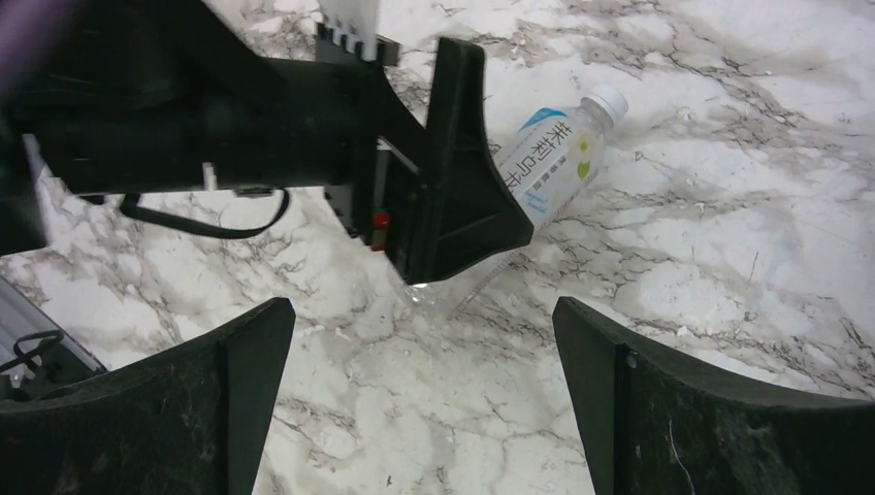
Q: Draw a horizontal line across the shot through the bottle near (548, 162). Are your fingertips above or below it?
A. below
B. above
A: A.
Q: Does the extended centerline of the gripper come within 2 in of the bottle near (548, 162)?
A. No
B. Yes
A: A.
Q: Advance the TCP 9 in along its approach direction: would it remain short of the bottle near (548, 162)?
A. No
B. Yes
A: A.
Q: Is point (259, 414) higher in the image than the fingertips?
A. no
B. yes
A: A.
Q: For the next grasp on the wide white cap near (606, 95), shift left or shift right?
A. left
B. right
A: B.
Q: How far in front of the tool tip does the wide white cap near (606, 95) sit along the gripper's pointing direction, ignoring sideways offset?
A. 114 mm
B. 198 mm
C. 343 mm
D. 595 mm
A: B.
